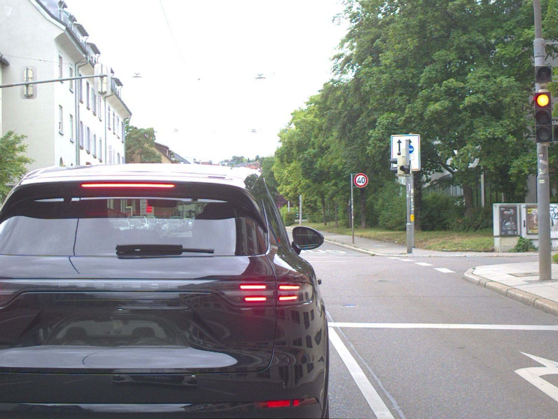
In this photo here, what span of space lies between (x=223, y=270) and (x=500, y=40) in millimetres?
38371

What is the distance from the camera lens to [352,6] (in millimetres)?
55163

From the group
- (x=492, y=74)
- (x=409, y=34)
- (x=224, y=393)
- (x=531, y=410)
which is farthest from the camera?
(x=409, y=34)

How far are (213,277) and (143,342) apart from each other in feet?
1.41

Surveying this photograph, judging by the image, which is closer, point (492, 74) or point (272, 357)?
point (272, 357)

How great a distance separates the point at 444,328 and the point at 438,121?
2890cm

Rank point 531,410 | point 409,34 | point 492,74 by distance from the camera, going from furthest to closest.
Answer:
point 409,34
point 492,74
point 531,410

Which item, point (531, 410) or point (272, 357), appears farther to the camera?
point (531, 410)

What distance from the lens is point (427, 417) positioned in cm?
828

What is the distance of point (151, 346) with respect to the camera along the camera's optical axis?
5.26 metres

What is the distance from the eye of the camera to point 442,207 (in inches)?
2400

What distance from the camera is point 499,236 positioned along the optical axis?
141 feet

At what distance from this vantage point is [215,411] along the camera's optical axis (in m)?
5.31

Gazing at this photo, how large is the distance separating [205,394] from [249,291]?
0.49 meters

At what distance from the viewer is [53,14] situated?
225 feet

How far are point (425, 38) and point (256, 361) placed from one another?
38930 millimetres

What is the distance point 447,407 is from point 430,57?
36.5 meters

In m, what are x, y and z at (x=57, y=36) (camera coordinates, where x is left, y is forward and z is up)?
(12.75, 68.42, 9.86)

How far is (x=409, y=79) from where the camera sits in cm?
4373

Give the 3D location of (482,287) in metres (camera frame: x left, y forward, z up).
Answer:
(-3.44, 20.31, -1.31)

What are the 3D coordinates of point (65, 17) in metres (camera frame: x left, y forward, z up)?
(12.23, 68.36, 10.90)

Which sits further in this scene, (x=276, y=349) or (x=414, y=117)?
(x=414, y=117)

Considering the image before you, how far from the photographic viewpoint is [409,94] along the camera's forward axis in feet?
144
